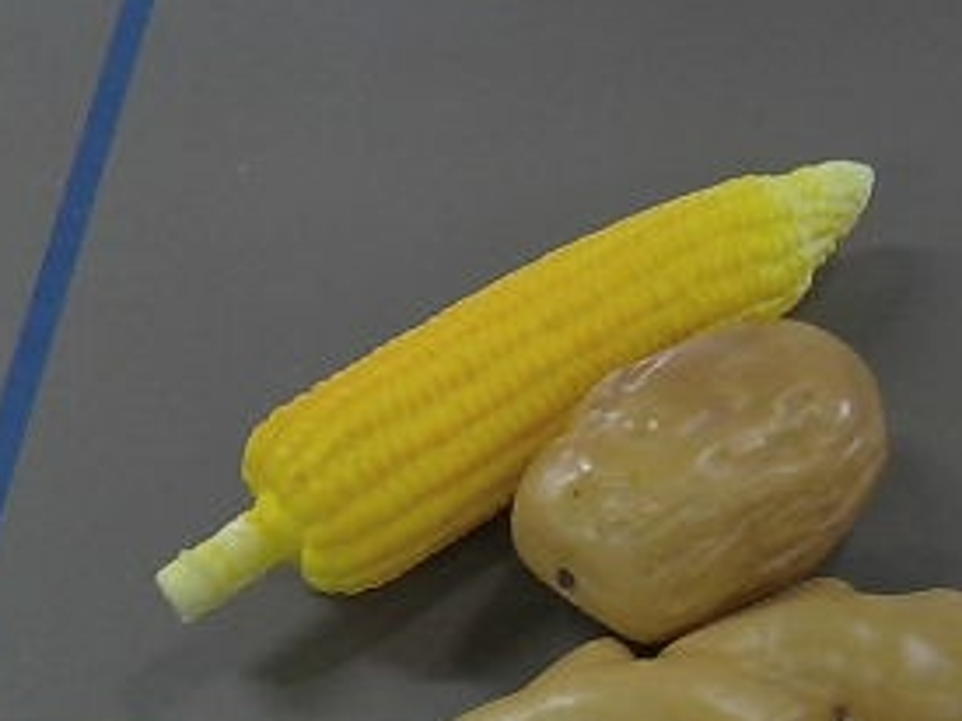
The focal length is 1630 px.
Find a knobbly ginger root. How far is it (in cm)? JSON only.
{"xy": [722, 719], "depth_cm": 34.1}
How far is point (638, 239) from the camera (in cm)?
39.2
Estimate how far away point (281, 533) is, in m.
0.371
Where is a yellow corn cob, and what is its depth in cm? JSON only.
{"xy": [404, 453], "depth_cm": 36.6}
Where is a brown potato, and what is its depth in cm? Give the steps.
Position in the image: (715, 470)
Edges: (521, 559), (878, 398)
Size in pixels = sqrt((878 - 521)^2 + (559 - 398)^2) = 392 px
True size ≈ 8.8 cm
Distance from the camera = focal length * true size / size in pixels = 1630 * 8.8 / 392 = 36.6 cm
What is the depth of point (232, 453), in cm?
42.7
